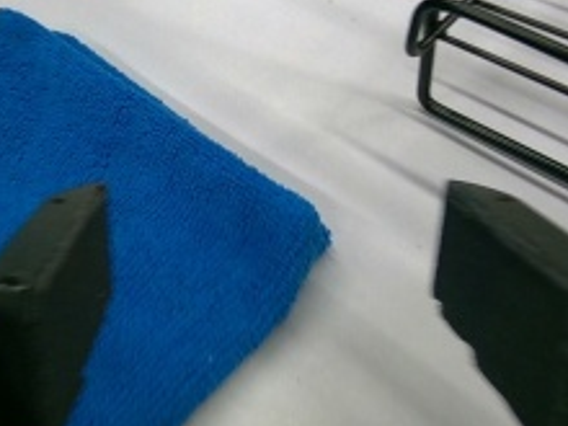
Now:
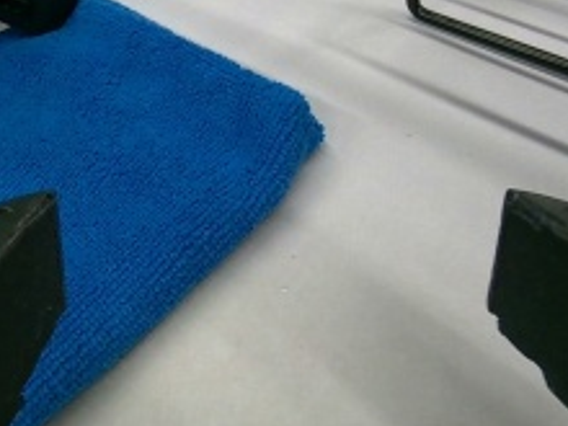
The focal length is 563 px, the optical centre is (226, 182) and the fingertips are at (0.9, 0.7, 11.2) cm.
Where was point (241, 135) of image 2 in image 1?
[245, 243]
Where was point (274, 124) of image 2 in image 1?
[282, 238]
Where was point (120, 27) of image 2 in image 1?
[103, 96]
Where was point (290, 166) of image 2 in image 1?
[298, 282]
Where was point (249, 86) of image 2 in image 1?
[254, 191]
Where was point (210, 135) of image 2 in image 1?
[211, 239]
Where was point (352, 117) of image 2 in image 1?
[360, 219]
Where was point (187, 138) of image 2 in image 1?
[186, 240]
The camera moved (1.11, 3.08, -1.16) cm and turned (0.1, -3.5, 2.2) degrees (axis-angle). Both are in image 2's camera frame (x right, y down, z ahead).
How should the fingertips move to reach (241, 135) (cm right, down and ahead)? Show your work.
Match in image 1: (245, 243)
Lens distortion: small
With the camera's turn undone = (245, 243) rotated by (-0.1, 3.5, -2.2) degrees = (282, 243)
Parallax in y = 243 - 135 = 108 px
Pixels from centre = 243 - 182 = 61 px
Depth = (focal length * move down - pixels from centre * move ahead) / parallax = (563 * 3.08 - 61 * (-1.16)) / 108 = (1734.04 - (-70.76)) / 108 = 1804.8 / 108 = 16.7 cm
Right of the camera = (x - centre x) * depth / focal length = (241 - 226) * 16.7 / 563 = 0.4 cm
Down from the camera = (y - centre y) * depth / focal length = (135 - 182) * 16.7 / 563 = -1.4 cm
Offset = (right, down, depth) - fingertips = (0.4, -1.4, 16.7) - (0.9, 0.7, 11.2) = (-0.5, -2.1, 5.5) cm
Between the fingers? no
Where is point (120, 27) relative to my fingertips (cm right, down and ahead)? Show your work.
Match in image 1: (103, 96)
Lens distortion: small
With the camera's turn undone = (103, 96) rotated by (-0.1, 3.5, -2.2) degrees = (135, 102)
Parallax in y = 102 - 27 = 75 px
Pixels from centre = 102 - 182 = -80 px
Depth = (focal length * move down - pixels from centre * move ahead) / parallax = (563 * 3.08 - (-80) * (-1.16)) / 75 = (1734.04 - 92.8) / 75 = 1641.24 / 75 = 21.9 cm
Right of the camera = (x - centre x) * depth / focal length = (120 - 226) * 21.9 / 563 = -4.1 cm
Down from the camera = (y - centre y) * depth / focal length = (27 - 182) * 21.9 / 563 = -6.0 cm
Offset = (right, down, depth) - fingertips = (-4.1, -6.0, 21.9) - (0.9, 0.7, 11.2) = (-5.0, -6.7, 10.7) cm
Between the fingers? no
